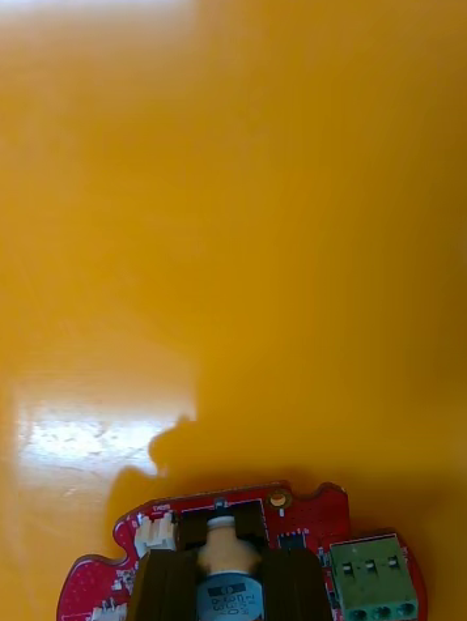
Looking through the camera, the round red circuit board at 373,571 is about 11.0 centimetres away.
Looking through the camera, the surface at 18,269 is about 10.6 centimetres away.
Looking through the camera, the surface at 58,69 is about 9.0 centimetres away.
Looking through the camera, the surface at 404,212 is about 9.3 centimetres away.
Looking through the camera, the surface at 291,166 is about 9.2 centimetres away.
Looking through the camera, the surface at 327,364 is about 10.6 centimetres away.
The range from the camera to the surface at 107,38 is 8.7 centimetres.
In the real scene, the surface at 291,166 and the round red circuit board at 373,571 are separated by 8.7 centimetres, point to point.
